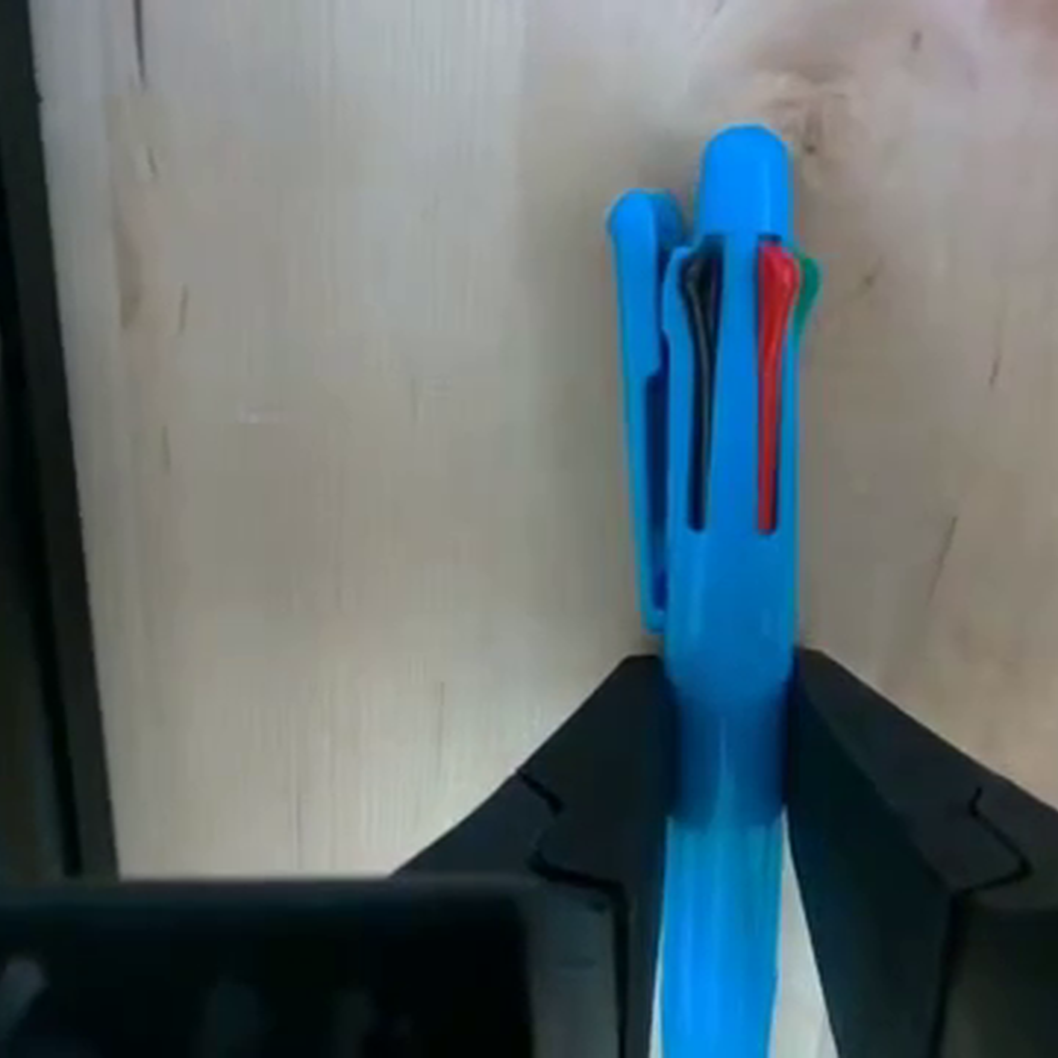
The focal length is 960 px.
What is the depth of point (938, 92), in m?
0.091
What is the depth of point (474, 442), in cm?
10.5
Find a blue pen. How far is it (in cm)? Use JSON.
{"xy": [715, 556], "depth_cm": 9.0}
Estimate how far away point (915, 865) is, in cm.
6.5
